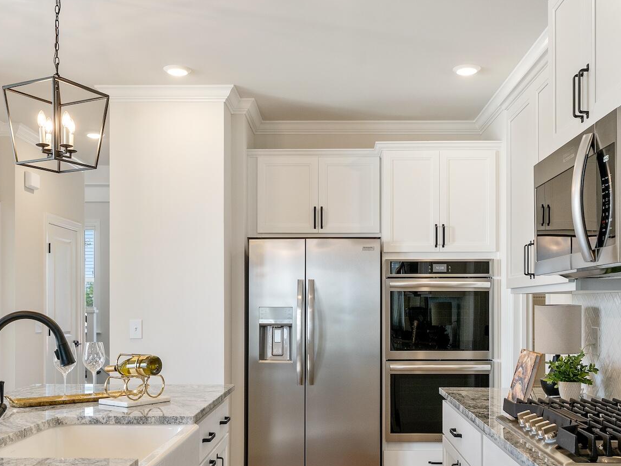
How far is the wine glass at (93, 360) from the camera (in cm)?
302.8
